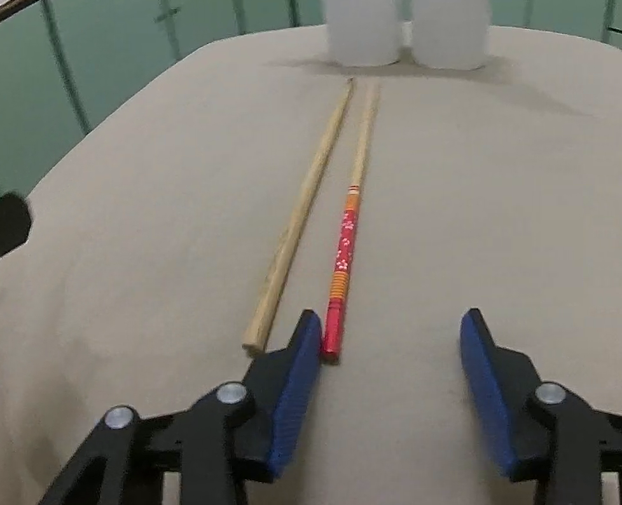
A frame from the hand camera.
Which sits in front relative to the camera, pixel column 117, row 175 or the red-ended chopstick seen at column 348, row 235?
the red-ended chopstick seen at column 348, row 235

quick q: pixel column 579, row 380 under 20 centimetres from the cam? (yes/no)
yes

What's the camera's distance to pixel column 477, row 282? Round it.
14 centimetres

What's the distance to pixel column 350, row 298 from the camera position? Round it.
14 centimetres

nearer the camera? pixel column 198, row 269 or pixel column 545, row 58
pixel column 198, row 269

